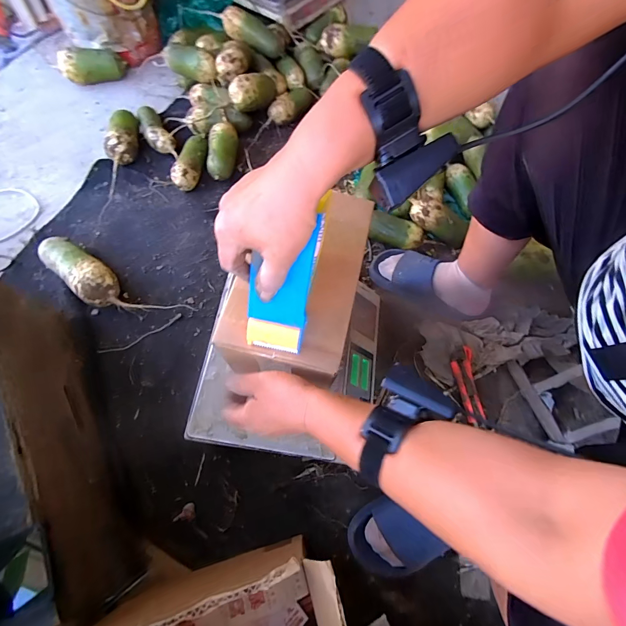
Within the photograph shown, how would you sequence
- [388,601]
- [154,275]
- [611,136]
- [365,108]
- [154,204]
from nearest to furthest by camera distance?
[365,108] < [611,136] < [388,601] < [154,275] < [154,204]

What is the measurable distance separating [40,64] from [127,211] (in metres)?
0.58

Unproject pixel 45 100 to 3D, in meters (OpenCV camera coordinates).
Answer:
(-0.736, -0.584, 0.919)

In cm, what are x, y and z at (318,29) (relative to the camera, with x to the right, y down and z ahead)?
(1.6, -86.1, 101.5)

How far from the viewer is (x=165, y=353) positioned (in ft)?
2.20

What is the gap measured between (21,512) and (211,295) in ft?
1.45

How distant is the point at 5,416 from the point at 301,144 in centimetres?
48.4

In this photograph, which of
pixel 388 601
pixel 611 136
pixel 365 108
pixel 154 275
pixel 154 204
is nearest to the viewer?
pixel 365 108

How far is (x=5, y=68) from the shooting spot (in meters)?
0.96

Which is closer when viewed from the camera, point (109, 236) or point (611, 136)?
point (611, 136)

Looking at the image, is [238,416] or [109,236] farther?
[109,236]

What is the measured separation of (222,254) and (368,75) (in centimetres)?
17.9

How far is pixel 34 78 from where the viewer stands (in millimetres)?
947

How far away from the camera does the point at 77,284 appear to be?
636 mm

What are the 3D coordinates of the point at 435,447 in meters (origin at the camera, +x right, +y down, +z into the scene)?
(0.100, 0.111, 0.274)

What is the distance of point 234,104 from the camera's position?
2.731ft

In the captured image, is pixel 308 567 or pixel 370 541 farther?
pixel 370 541

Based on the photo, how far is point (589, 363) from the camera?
354 millimetres

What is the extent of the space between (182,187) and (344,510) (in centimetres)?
77.2

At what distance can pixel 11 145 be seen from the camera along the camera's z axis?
0.86m

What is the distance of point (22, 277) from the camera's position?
70.9 cm

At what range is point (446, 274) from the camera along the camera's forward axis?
66.3 cm

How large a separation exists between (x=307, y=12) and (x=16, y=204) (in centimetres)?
98.9
